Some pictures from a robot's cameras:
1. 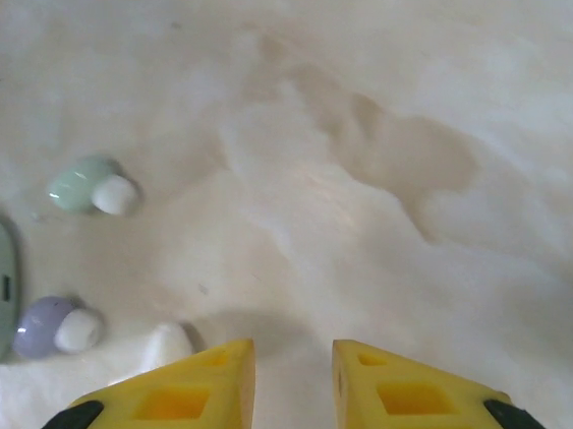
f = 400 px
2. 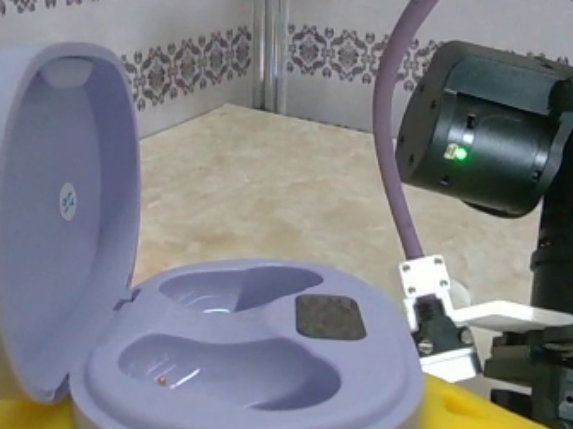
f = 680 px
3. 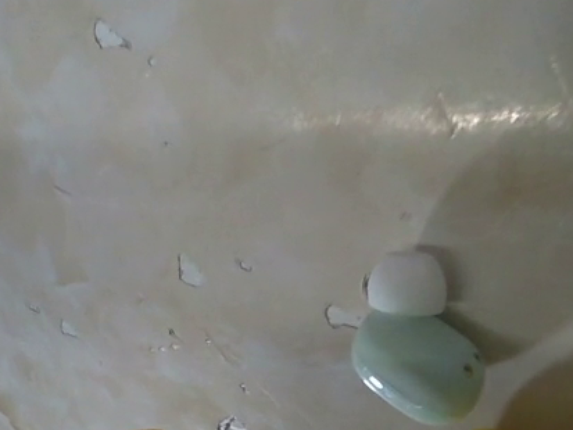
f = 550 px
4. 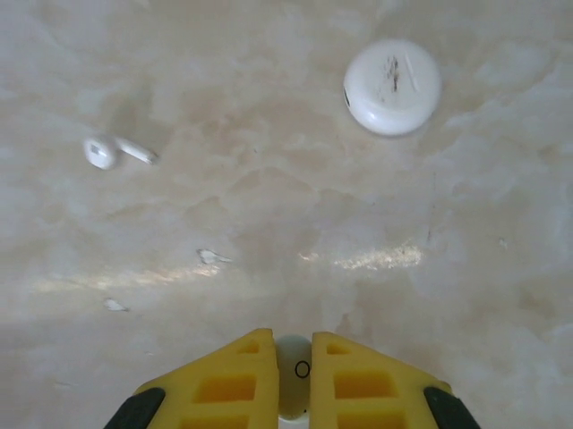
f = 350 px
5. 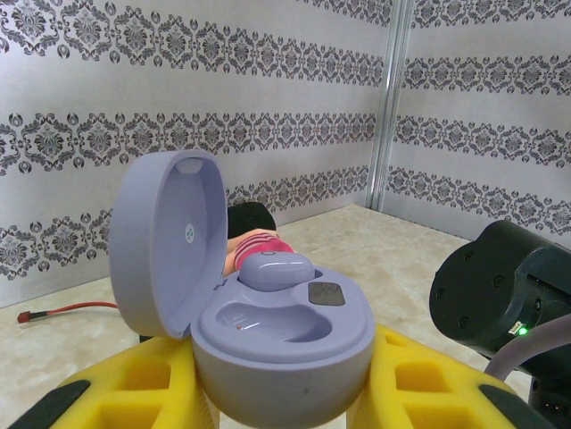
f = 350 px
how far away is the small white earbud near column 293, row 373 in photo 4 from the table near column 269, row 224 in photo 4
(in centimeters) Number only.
10.0
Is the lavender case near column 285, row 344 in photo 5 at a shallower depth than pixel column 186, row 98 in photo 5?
Yes.
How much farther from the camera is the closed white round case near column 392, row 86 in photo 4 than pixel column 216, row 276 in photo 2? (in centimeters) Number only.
6.5
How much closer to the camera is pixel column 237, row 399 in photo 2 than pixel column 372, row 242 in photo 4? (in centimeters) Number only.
10.4
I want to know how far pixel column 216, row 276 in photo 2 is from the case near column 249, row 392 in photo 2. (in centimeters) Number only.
2.9
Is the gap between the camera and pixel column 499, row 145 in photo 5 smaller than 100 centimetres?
Yes.
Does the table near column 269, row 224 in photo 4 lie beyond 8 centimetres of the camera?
Yes.
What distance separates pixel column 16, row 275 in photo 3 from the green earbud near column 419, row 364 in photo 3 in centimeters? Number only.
13.1
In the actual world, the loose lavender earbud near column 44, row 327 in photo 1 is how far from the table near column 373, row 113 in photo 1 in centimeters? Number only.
12.5
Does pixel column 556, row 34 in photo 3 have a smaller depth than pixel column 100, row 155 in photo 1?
Yes.
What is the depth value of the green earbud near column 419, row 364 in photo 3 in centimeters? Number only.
8.2
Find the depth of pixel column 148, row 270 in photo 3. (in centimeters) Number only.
12.9
